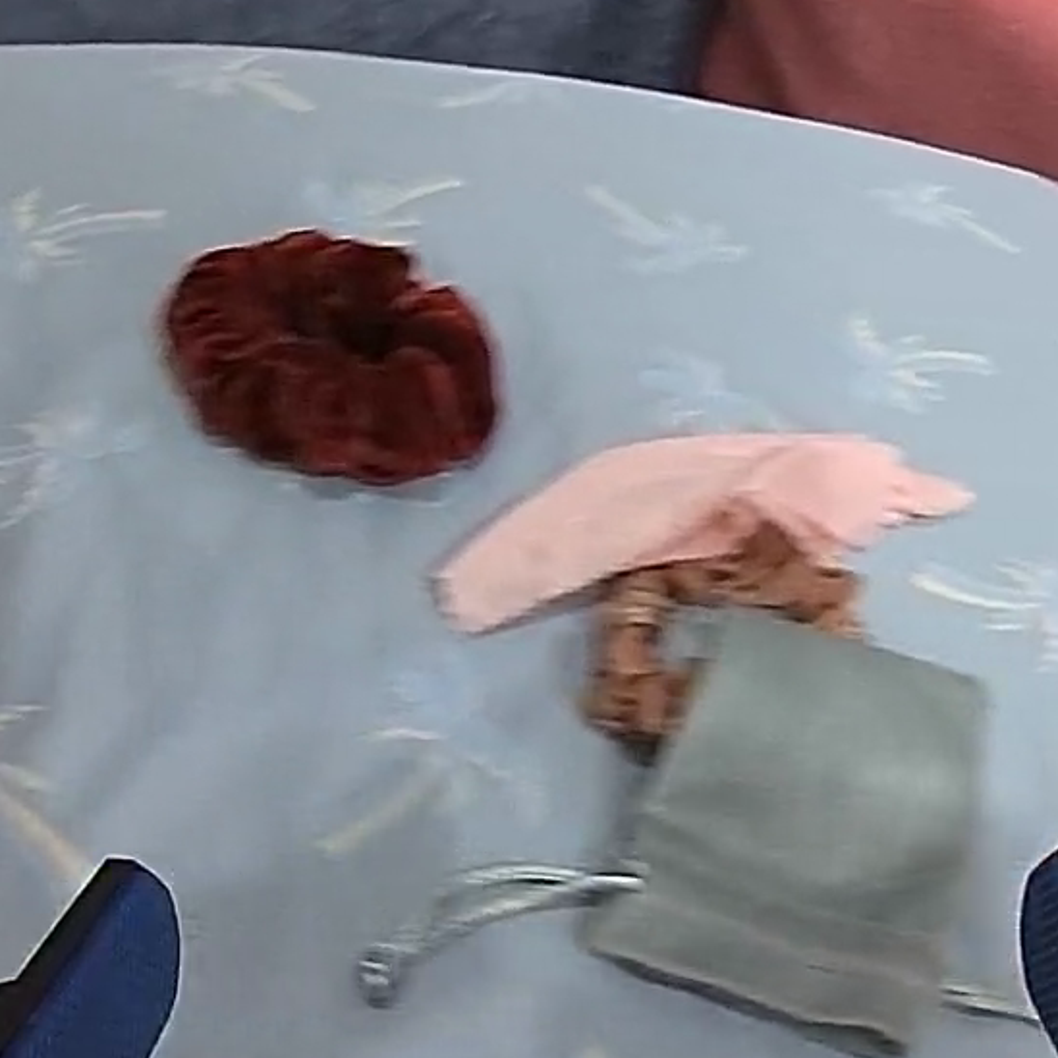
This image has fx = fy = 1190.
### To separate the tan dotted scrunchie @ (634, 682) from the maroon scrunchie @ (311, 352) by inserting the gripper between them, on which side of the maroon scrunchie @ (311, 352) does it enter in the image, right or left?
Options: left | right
right

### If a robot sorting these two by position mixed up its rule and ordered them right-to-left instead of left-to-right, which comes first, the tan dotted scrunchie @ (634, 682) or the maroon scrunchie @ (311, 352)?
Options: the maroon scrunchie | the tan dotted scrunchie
the tan dotted scrunchie

